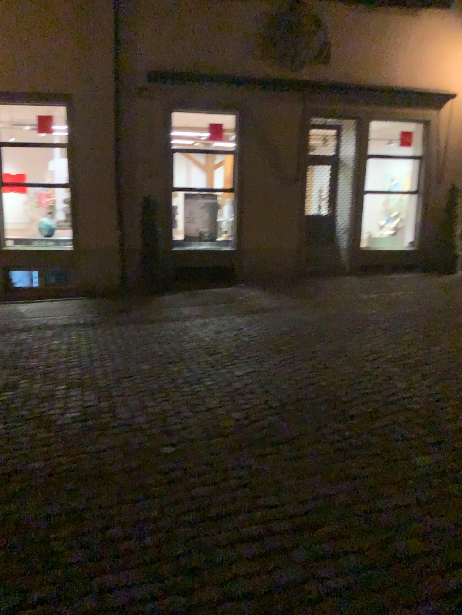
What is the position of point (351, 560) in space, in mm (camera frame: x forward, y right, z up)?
(2326, 553, -1183)

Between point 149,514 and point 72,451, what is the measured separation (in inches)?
42.2

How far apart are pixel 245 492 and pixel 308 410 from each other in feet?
4.60

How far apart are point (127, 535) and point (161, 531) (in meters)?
0.17

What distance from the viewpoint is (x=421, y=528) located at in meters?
2.54

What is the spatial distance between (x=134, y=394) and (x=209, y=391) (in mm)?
689

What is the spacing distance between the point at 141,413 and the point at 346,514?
2.07m

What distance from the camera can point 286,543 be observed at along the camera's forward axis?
8.09ft

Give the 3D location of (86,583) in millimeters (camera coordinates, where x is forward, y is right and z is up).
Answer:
(2232, -628, -1240)

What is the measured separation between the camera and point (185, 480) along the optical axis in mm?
3102

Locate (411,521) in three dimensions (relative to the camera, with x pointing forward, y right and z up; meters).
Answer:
(2.60, 0.92, -1.13)

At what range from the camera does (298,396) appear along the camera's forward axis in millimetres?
4559

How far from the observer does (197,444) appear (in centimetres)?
361

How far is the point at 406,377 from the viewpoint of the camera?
4.94 m

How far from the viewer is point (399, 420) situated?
3.91 metres

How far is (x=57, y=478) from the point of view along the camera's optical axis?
3236mm

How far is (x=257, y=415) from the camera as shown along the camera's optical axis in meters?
4.12
